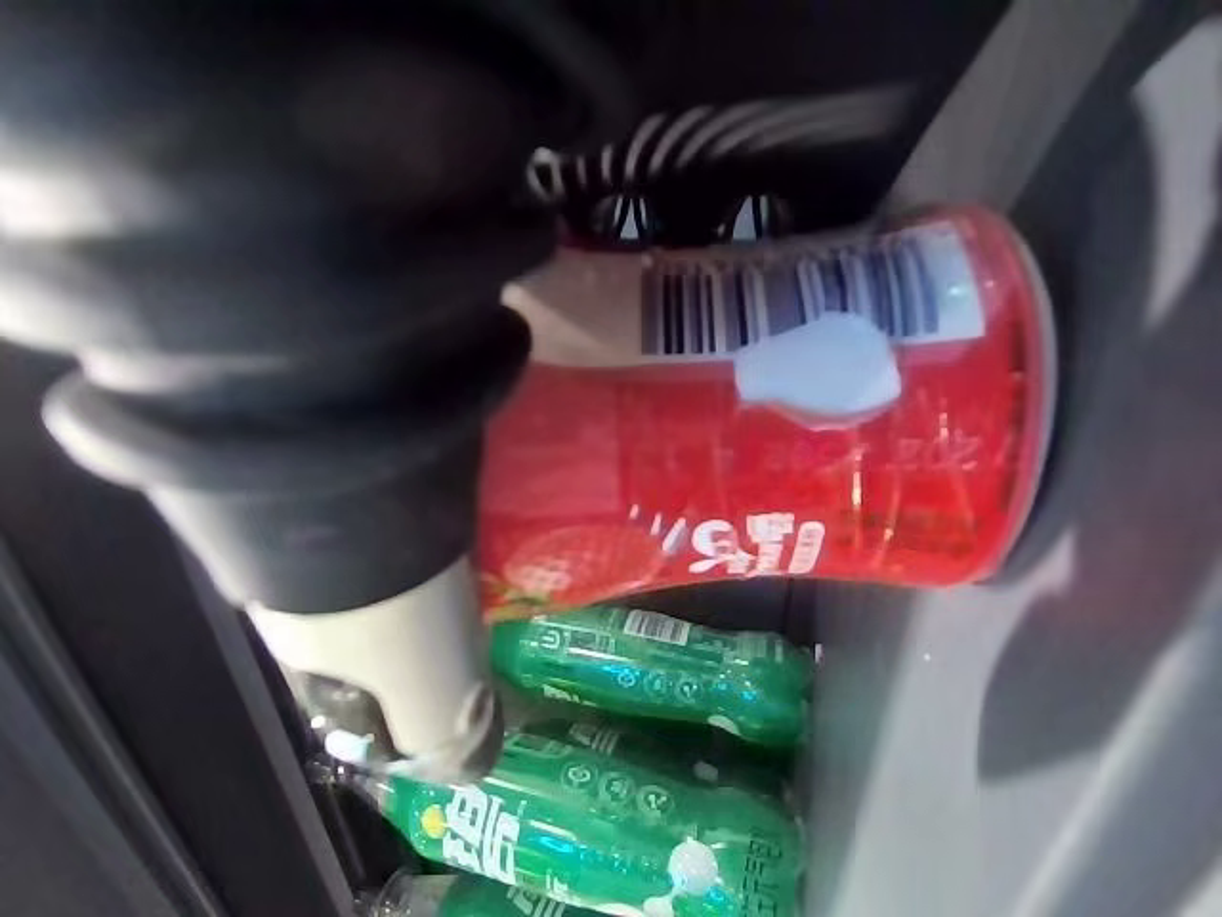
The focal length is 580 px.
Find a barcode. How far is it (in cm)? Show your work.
Pixel: (652, 625)
Edge pixels: (626, 621), (688, 633)
Size in pixels = sqrt((688 - 626)^2 + (633 - 621)^2) = 63 px
Actual size: about 3.3 cm
Distance = focal length * actual size / size in pixels = 580 * 3.3 / 63 = 30.4 cm
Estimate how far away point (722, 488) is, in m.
0.076
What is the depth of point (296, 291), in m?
0.045
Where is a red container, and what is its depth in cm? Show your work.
Pixel: (638, 476)
Edge pixels: (751, 246), (774, 574)
Size in pixels = sqrt((774 - 751)^2 + (574 - 246)^2) = 329 px
Actual size: about 4.6 cm
Distance = focal length * actual size / size in pixels = 580 * 4.6 / 329 = 8.1 cm
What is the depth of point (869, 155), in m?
0.079
